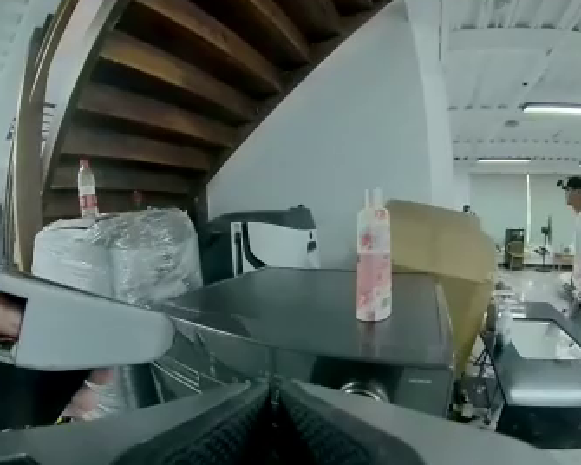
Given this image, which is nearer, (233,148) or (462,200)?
(233,148)

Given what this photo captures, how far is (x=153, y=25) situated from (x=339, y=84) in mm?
1174

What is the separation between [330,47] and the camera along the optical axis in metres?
1.591

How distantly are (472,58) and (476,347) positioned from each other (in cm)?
268.4

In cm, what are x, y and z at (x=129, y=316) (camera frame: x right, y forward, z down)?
(-7.2, 10.1, 3.7)

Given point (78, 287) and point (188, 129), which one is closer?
point (78, 287)

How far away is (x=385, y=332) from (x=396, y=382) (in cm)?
9.4

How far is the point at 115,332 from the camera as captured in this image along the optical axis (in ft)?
0.312

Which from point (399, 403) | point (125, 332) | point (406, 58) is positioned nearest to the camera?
point (125, 332)

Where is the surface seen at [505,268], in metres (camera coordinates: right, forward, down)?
(4.893, 5.055, 0.713)

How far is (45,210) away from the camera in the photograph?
3.982 ft

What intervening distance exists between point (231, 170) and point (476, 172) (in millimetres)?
4733

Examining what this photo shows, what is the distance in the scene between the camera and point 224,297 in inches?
22.98

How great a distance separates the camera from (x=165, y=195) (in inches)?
78.35

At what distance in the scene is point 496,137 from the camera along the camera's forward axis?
3.906m

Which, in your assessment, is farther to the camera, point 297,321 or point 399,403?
point 297,321

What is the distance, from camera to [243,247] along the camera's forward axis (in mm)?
1423

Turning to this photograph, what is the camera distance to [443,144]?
5.875ft

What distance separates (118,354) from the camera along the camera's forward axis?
95 mm

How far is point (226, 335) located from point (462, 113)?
14.550ft

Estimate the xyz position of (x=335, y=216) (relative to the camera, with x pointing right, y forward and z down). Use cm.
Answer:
(30.8, 178.5, -11.3)

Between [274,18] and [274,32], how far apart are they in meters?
0.089

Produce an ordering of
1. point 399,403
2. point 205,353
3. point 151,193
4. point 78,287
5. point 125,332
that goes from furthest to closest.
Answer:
point 151,193 > point 78,287 > point 205,353 > point 399,403 > point 125,332
